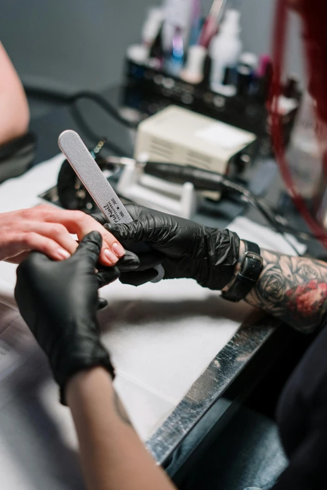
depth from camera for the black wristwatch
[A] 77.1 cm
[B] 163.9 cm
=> A
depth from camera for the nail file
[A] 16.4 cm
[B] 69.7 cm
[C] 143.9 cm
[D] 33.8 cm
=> B
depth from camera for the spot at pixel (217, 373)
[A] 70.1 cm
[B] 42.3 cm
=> A
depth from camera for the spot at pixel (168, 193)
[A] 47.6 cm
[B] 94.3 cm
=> B
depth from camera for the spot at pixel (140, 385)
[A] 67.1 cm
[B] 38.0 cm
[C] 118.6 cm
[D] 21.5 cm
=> A
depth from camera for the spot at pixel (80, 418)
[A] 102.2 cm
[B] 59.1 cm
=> B
